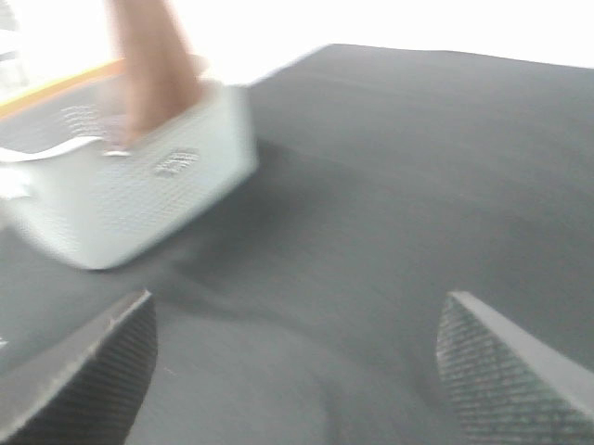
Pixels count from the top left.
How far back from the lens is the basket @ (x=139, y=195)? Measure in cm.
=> Approximately 51.0 centimeters.
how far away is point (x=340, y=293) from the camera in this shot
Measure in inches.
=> It's roughly 18.2 inches from the lens.
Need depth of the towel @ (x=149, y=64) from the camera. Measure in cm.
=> 49.5 centimeters or so.
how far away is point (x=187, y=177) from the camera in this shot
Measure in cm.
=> Its depth is about 55.4 centimeters.
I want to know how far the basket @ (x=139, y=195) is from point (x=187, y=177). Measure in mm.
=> About 64 millimeters.
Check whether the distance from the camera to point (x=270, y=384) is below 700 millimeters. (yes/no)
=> Yes
